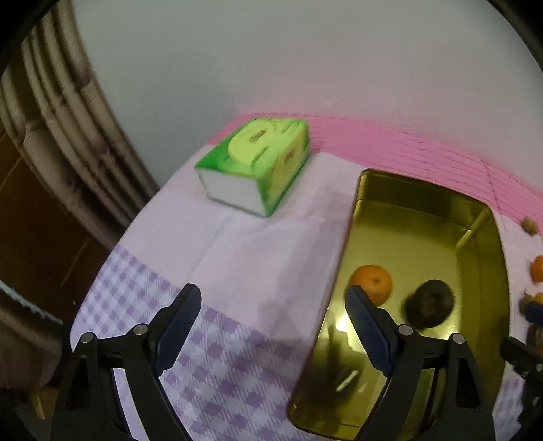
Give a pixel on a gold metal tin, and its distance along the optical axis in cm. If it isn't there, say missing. (421, 210), 20.7 cm
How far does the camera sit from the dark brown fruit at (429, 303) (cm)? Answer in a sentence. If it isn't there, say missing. It's about 12.9 cm away.
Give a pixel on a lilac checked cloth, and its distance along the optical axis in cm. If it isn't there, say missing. (210, 373), 14.7 cm
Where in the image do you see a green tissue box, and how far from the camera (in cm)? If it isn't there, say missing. (257, 166), 20.9 cm
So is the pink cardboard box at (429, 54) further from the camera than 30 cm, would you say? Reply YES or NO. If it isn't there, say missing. missing
